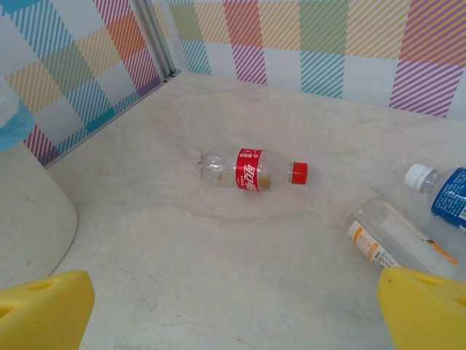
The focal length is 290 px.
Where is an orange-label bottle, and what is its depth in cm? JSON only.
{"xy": [382, 240], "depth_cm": 29.5}
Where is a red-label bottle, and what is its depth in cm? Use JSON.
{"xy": [251, 173], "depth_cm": 39.0}
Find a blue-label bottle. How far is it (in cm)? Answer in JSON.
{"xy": [448, 193], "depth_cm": 30.0}
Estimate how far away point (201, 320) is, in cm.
31.7
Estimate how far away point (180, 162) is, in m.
0.517
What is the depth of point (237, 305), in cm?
32.0
